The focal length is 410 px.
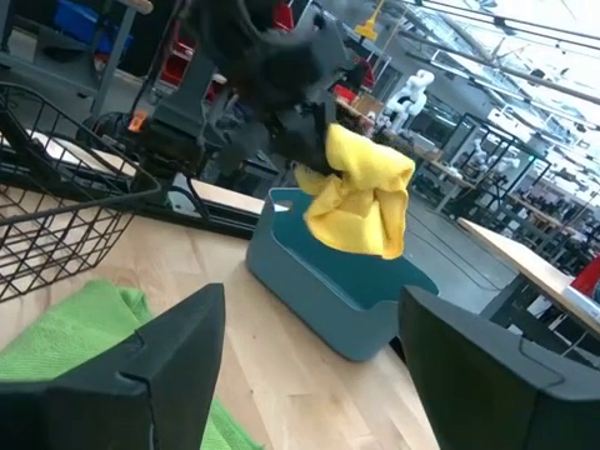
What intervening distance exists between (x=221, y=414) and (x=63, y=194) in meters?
0.345

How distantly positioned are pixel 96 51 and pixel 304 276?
2963 millimetres

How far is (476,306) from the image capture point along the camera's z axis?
3.845 m

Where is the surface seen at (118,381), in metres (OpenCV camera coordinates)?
(-0.025, 0.022, 0.055)

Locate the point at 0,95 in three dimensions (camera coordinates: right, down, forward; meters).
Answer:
(-0.326, -0.141, 0.418)

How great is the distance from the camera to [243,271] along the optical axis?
1.940 feet

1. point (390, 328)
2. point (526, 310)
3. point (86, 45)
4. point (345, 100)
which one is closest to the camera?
point (390, 328)

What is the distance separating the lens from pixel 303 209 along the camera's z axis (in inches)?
26.66

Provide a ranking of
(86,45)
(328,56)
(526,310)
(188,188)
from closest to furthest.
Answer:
1. (328,56)
2. (188,188)
3. (526,310)
4. (86,45)

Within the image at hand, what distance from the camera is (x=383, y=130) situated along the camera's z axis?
11.824ft

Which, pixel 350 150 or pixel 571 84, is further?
pixel 571 84

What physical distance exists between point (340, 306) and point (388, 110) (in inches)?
132.21

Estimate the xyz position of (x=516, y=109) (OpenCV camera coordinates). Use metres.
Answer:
(2.649, -1.416, 5.104)

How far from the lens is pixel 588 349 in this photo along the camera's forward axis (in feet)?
7.413

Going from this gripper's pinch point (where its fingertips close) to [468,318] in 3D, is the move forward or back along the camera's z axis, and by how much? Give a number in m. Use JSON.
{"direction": "back", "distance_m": 0.024}

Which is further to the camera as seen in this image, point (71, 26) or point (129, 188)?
point (71, 26)

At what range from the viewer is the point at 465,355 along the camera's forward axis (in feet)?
0.248

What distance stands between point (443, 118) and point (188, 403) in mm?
5630

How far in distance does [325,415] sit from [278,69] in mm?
353

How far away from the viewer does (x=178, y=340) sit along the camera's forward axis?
69mm

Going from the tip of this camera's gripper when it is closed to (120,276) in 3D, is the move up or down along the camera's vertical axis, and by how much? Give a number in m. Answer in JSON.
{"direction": "down", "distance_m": 0.039}

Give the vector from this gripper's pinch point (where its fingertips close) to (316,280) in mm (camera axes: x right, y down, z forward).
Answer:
(17, 53, 420)

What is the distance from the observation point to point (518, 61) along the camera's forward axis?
4.949m

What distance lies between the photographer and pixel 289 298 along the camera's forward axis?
0.562 meters

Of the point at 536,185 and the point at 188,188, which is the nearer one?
the point at 188,188

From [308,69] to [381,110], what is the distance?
3.495 meters

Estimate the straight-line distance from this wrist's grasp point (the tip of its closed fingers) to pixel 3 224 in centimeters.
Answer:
23.8
